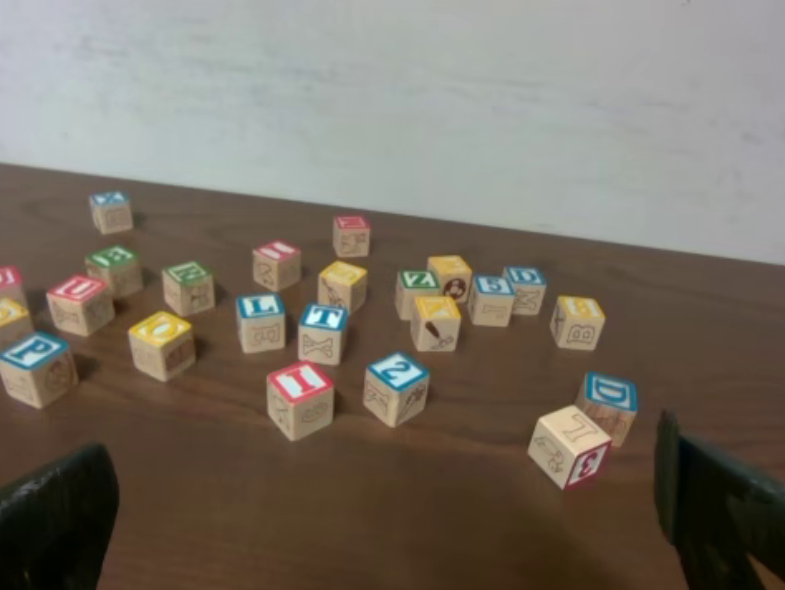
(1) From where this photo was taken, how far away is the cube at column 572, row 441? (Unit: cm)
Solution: 29.7 cm
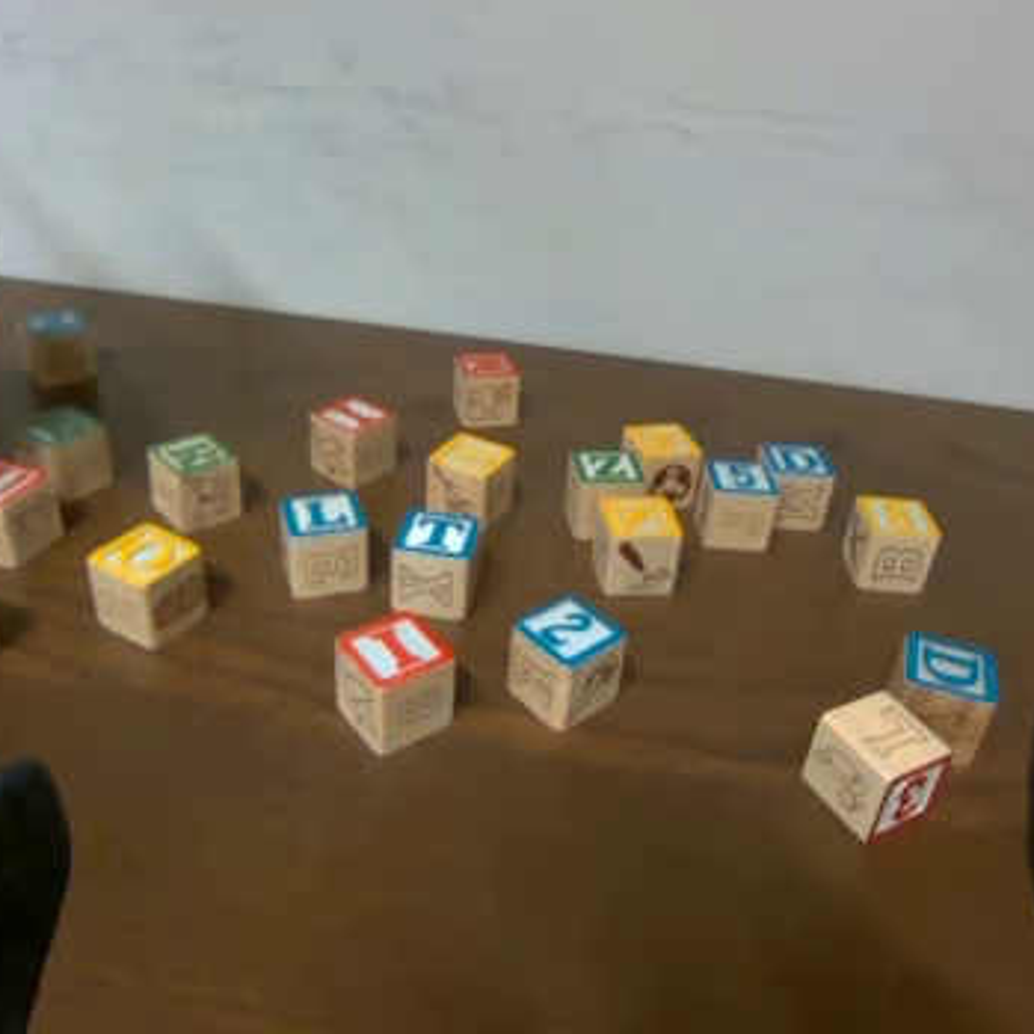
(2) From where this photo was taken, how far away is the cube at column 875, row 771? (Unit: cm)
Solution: 29.3 cm
